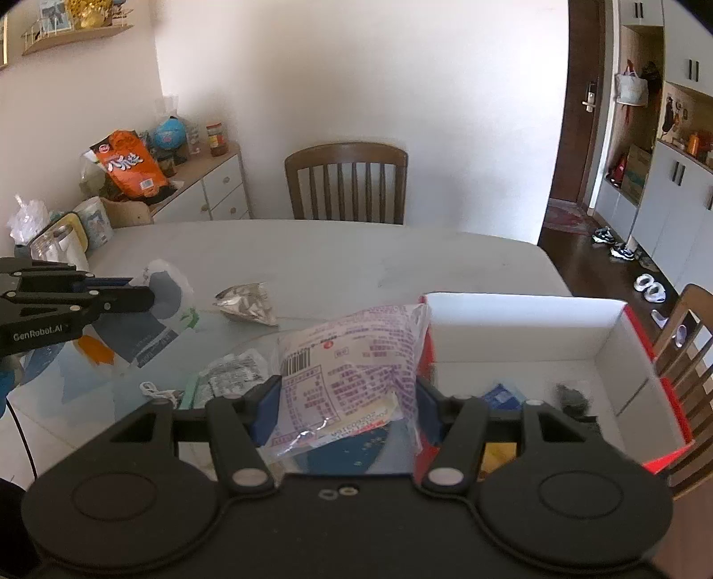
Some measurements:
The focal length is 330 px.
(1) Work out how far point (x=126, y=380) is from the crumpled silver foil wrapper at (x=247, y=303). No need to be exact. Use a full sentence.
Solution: Taking depth into account, point (x=126, y=380) and the crumpled silver foil wrapper at (x=247, y=303) are 21 cm apart.
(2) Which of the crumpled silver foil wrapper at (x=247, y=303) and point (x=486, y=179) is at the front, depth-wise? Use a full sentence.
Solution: Depth-wise, of the crumpled silver foil wrapper at (x=247, y=303) and point (x=486, y=179), the nearer is the crumpled silver foil wrapper at (x=247, y=303).
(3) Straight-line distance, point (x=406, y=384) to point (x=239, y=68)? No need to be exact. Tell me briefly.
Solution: Going straight from point (x=406, y=384) to point (x=239, y=68) covers 132 cm.
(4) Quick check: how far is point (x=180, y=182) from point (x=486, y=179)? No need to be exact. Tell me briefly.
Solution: Point (x=180, y=182) and point (x=486, y=179) sit about 108 cm from each other.
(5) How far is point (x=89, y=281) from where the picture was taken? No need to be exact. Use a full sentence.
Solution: The estimated depth of point (x=89, y=281) from the camera is 18 cm.
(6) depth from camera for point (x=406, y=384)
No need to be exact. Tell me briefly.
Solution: The camera sees point (x=406, y=384) at a depth of 12 cm.
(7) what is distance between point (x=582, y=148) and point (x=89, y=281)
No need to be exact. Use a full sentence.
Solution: The direct distance between point (x=582, y=148) and point (x=89, y=281) works out to 325 cm.
